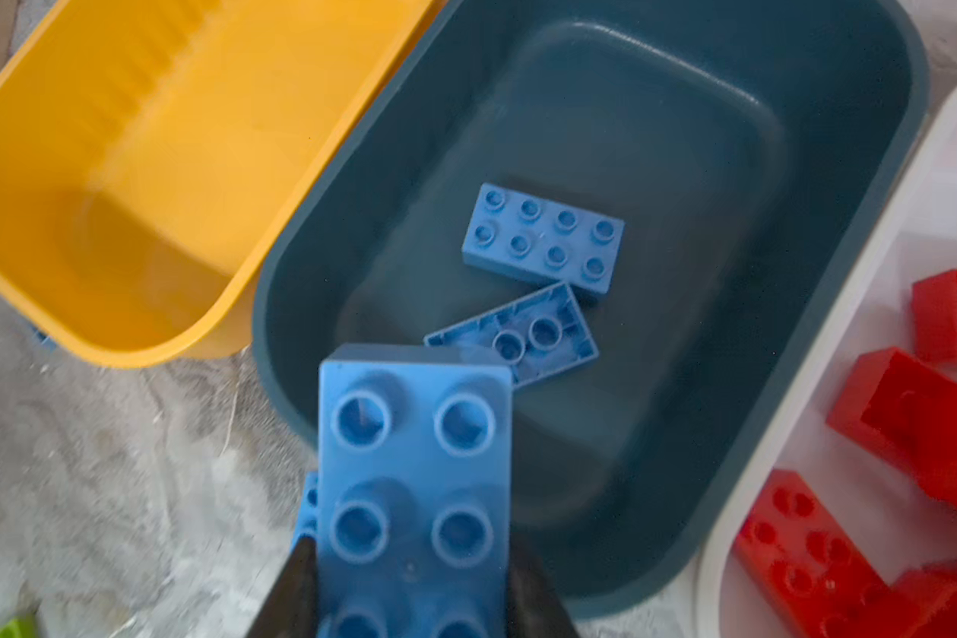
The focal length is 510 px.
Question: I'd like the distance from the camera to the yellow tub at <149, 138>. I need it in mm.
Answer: 291 millimeters

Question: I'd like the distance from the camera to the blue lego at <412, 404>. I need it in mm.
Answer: 82 millimeters

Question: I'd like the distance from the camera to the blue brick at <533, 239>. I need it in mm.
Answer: 221 millimeters

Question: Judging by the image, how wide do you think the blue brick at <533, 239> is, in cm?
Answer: 3.5 centimeters

